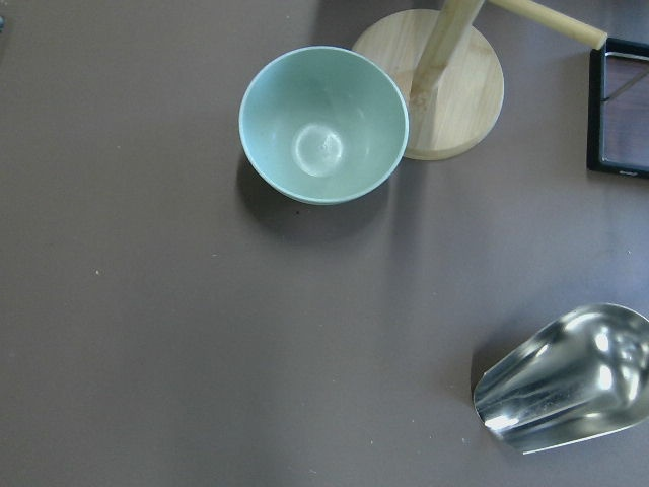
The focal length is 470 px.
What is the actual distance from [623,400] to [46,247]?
488 millimetres

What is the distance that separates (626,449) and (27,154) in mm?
574

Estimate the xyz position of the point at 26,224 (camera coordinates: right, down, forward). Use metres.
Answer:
(-0.256, -0.015, 0.400)

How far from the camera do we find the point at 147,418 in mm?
374

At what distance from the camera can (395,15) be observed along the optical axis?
451mm

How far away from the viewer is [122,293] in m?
0.393

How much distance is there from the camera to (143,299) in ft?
1.290

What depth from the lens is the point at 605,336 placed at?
37.7 centimetres

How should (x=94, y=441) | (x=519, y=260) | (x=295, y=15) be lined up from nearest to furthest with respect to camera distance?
(x=94, y=441) < (x=519, y=260) < (x=295, y=15)

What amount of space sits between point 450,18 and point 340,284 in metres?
0.223

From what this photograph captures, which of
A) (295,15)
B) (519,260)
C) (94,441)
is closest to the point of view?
(94,441)

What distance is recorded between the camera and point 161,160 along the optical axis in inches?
16.48

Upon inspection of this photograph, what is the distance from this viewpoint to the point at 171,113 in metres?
0.428

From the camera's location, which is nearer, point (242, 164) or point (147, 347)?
point (147, 347)

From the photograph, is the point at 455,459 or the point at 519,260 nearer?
the point at 455,459

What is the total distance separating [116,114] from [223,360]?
9.51 inches

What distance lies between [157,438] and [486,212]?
1.109 ft

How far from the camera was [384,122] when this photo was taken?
0.395 m

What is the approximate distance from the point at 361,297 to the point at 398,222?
0.247 feet

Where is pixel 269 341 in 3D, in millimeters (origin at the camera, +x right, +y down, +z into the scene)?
(-47, 83, 393)

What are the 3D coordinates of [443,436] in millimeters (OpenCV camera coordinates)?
(97, 160, 385)

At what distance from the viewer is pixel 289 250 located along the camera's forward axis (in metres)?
0.409
